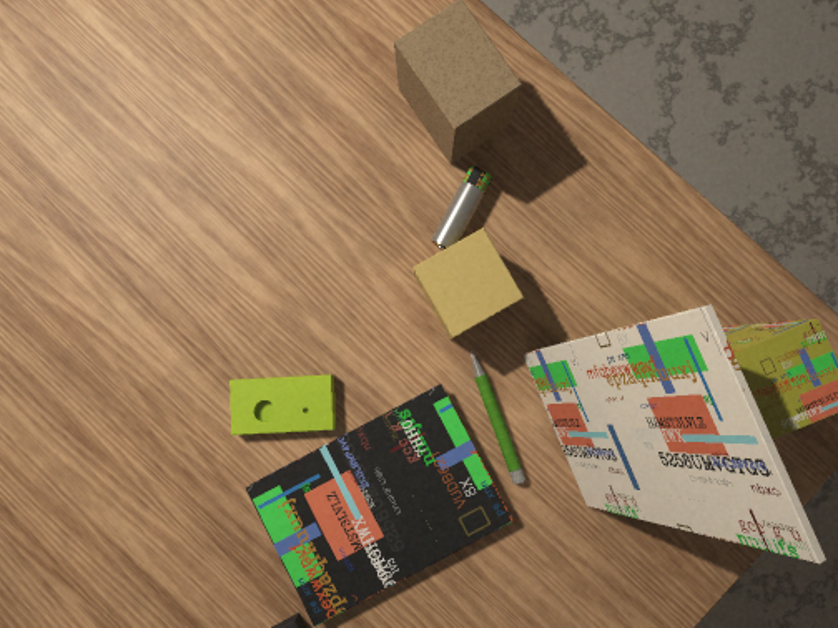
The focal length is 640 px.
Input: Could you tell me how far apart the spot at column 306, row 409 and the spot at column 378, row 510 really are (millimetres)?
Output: 98
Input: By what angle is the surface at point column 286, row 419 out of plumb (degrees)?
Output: 90
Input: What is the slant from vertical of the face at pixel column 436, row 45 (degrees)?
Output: 90
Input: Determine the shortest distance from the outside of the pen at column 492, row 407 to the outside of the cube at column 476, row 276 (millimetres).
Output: 16
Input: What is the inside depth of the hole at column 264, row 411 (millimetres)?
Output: 7
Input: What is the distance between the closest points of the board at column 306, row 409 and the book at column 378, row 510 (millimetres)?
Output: 8
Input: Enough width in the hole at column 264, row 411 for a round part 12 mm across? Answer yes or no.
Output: yes
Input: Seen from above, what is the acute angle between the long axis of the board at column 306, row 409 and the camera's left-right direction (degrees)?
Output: 3
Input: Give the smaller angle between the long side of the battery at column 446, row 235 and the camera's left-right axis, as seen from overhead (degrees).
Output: 62
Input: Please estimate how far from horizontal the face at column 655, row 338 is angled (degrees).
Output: 74
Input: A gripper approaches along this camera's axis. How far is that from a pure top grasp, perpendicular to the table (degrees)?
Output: 3
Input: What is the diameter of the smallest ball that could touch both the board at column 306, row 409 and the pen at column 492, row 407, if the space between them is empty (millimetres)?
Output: 113
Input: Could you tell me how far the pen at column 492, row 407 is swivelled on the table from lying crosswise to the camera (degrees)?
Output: 70
